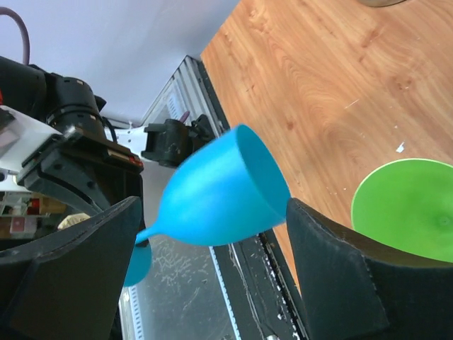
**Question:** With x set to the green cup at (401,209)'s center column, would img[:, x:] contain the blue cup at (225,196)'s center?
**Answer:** no

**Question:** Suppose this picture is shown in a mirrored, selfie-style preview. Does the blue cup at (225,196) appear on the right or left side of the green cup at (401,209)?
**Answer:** right

